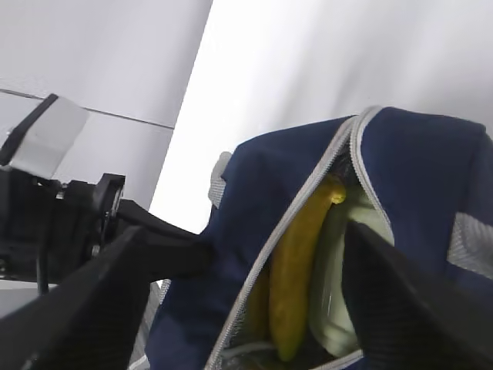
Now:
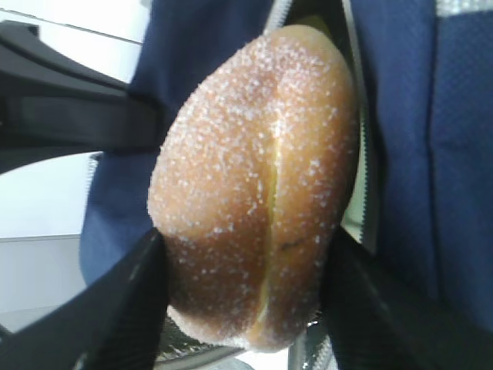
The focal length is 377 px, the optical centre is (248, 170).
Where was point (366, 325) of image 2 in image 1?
on the gripper
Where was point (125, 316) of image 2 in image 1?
on the gripper
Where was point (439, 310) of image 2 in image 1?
on the gripper
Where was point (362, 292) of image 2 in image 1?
on the gripper
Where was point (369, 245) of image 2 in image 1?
on the gripper
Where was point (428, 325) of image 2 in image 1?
on the gripper
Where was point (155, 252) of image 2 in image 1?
on the gripper
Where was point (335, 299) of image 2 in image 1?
on the gripper
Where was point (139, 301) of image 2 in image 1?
on the gripper
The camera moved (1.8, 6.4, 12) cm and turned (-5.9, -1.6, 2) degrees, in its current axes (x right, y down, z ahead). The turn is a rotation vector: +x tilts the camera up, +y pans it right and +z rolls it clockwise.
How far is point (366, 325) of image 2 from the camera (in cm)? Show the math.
Match in image 1: it moves with the camera, so can't triangulate
Estimated depth ≈ 7.8 cm
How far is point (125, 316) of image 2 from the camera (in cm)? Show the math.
Match in image 1: it moves with the camera, so can't triangulate
Estimated depth ≈ 7.5 cm
